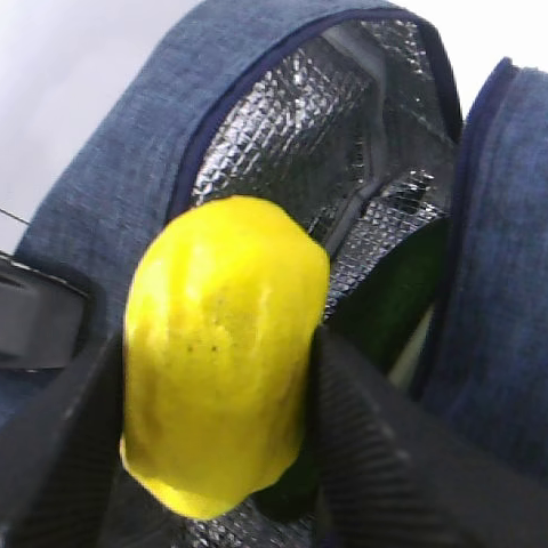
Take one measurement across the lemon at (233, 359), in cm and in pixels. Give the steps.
Real size: about 3.7 cm
Opposite edges: (123, 341), (307, 372)
Size in pixels = sqrt((307 - 123)^2 + (372 - 341)^2) = 187 px
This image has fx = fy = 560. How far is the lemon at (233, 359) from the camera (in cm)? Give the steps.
Depth = focal length * real size / size in pixels = 560 * 3.7 / 187 = 11.1 cm
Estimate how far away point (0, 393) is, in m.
0.159
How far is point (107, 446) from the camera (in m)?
0.112
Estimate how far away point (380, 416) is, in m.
0.085
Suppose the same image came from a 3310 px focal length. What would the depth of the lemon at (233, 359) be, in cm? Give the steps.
Depth = focal length * real size / size in pixels = 3310 * 3.7 / 187 = 65.5 cm
